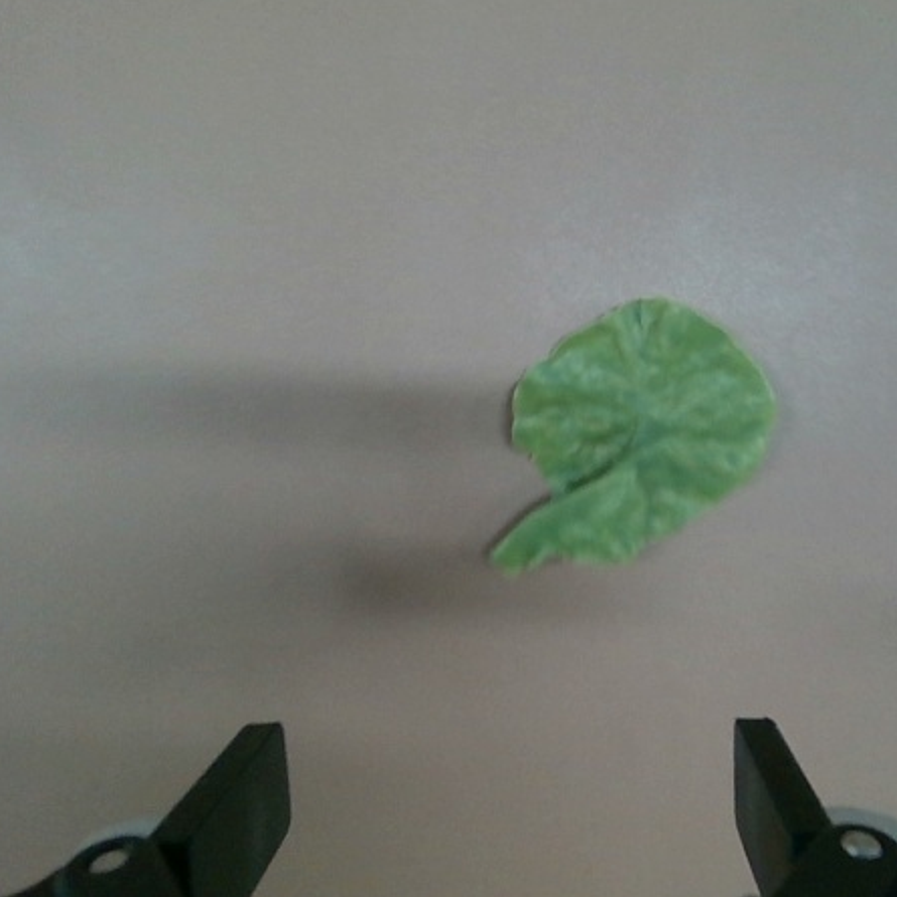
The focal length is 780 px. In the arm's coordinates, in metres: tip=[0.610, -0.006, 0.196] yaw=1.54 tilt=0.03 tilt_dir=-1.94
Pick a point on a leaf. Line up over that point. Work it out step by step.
Leaf: pixel (646, 416)
Where the gripper would land: (546, 532)
Error right in the picture ~ 0.046 m
Error up in the picture ~ 0.052 m
Picture right, in the arm's axes = (cos(yaw), sin(yaw)) = (cos(1.54), sin(1.54)) = (0.031, 1.000)
Picture up, in the arm's axes = (-sin(yaw), cos(yaw)) = (-1.000, 0.031)
Move = error right * picture right + error up * picture up = 0.046 * (0.031, 1.000) + 0.052 * (-1.000, 0.031) = (-0.051, 0.048) m
New position = tip + move = (0.610, -0.006) + (-0.051, 0.048) = (0.559, 0.042) m
Length of the move = sqrt((-0.051)**2 + 0.048**2) = 0.070 m
Lined up before moving (within 0.02 m)? 0.070 >= 0.02, so no
